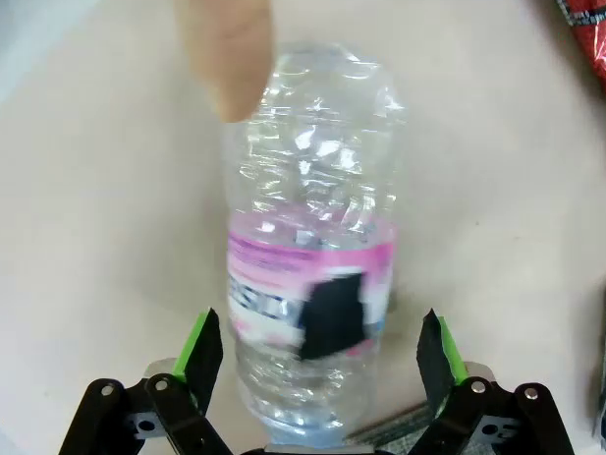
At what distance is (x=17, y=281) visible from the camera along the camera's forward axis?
0.148 m

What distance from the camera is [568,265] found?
14.9 centimetres

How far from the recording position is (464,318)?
15.6 cm

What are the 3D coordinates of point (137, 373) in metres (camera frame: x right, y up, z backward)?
(-0.088, -0.078, -0.165)

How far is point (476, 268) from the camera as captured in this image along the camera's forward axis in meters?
0.148

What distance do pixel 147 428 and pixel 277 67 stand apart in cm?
12.8

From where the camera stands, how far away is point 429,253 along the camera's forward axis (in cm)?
14.5

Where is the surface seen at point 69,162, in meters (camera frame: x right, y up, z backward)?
(-0.102, 0.029, -0.131)

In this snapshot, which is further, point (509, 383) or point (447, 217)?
point (509, 383)

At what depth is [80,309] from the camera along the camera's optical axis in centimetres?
15.3

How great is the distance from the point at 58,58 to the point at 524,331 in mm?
263

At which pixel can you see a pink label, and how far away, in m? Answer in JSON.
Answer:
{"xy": [313, 249], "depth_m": 0.107}

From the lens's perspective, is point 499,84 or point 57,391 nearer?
point 499,84

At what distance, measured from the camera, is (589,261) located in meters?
0.149

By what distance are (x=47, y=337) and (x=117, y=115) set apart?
133mm

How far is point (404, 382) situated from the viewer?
0.168 m

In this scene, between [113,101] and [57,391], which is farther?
[57,391]

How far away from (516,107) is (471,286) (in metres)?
0.082
